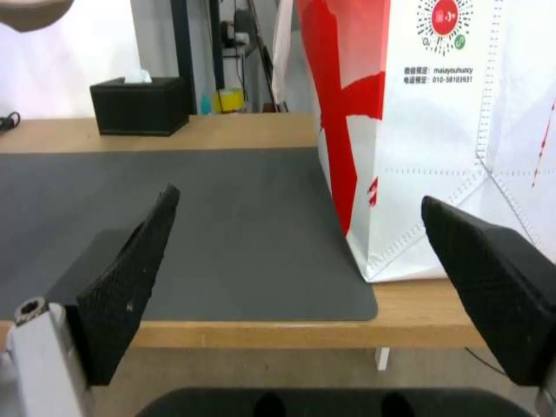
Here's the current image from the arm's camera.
lens-to-pixel (x=379, y=359) distance: 1.17 m
lens-to-pixel (x=423, y=171) distance: 0.25 m
lens-to-pixel (x=417, y=365) distance: 1.18 m
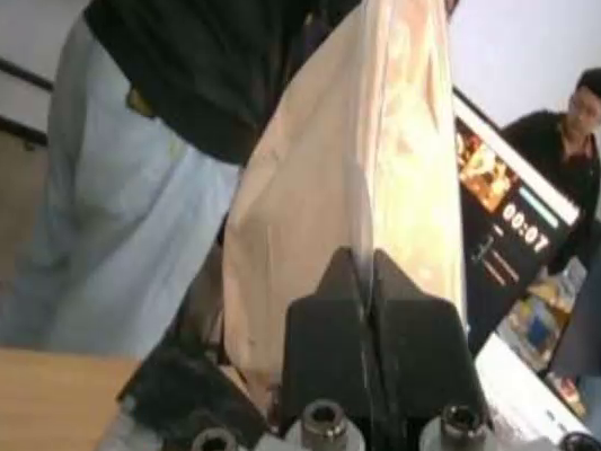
lens-to-pixel (x=495, y=300) distance: 1.21 m
lens-to-pixel (x=259, y=9) distance: 0.87 m
lens-to-pixel (x=161, y=403) distance: 0.65 m
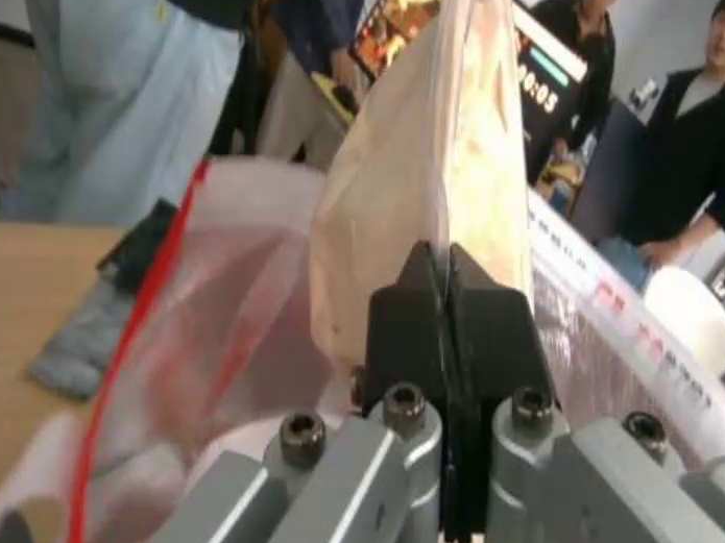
lens-to-pixel (x=363, y=455) distance: 0.08 m
lens-to-pixel (x=162, y=125) distance: 0.86 m
lens-to-pixel (x=598, y=225) distance: 1.68 m
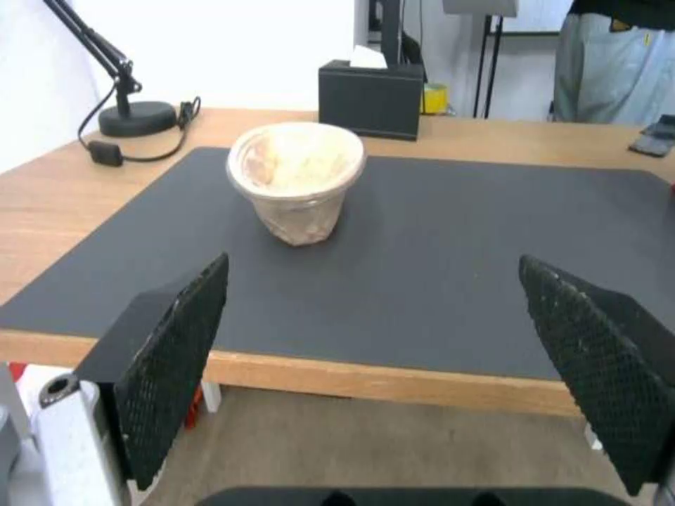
lens-to-pixel (x=377, y=390) distance: 0.25 m
lens-to-pixel (x=377, y=103) distance: 0.65 m
lens-to-pixel (x=465, y=86) distance: 2.61 m
